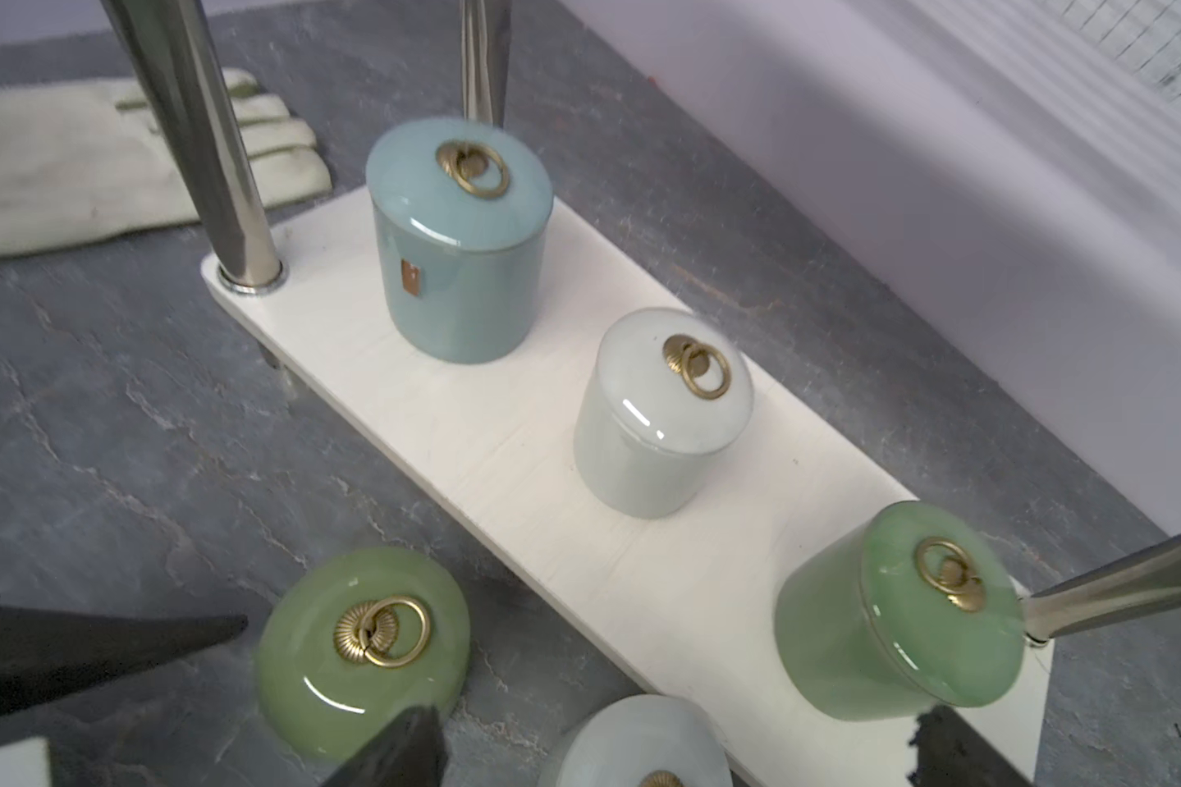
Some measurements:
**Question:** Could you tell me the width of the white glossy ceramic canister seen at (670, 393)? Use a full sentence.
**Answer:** For the white glossy ceramic canister seen at (670, 393), the width is 6.4 centimetres.

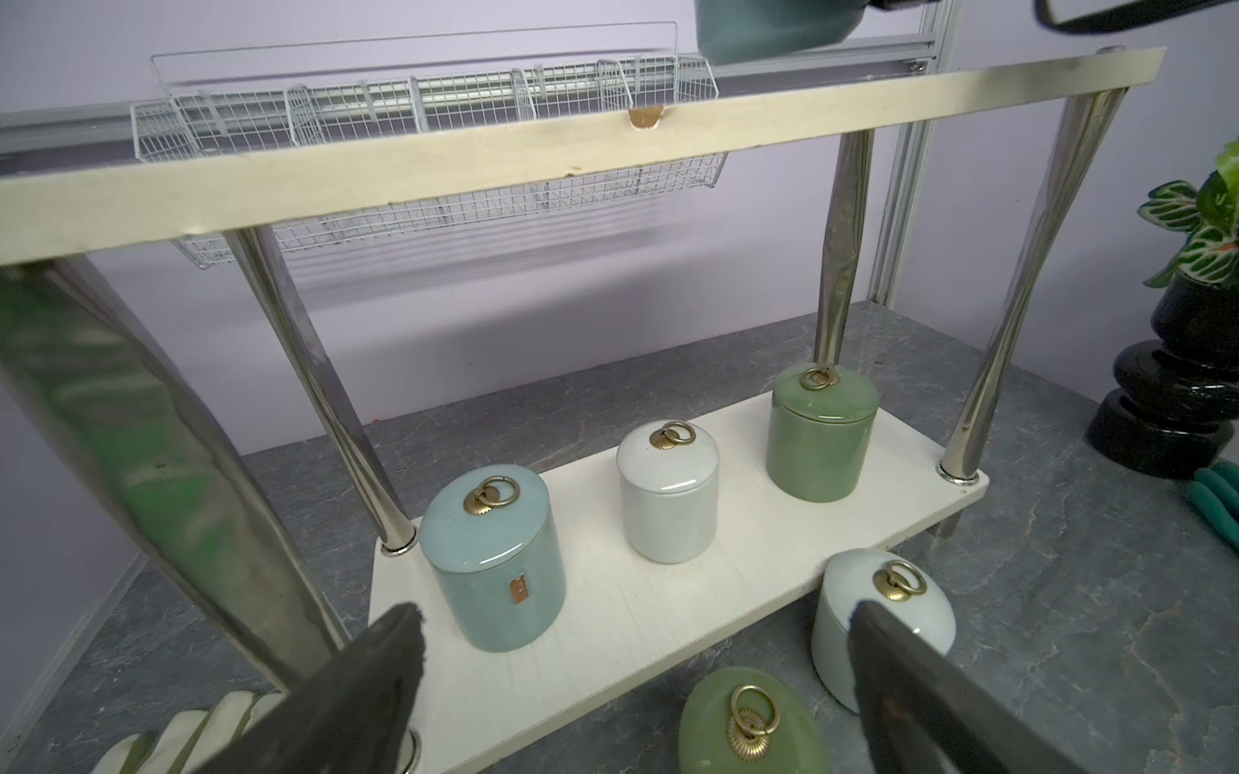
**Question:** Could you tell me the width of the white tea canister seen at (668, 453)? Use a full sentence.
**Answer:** For the white tea canister seen at (668, 453), the width is 6.8 centimetres.

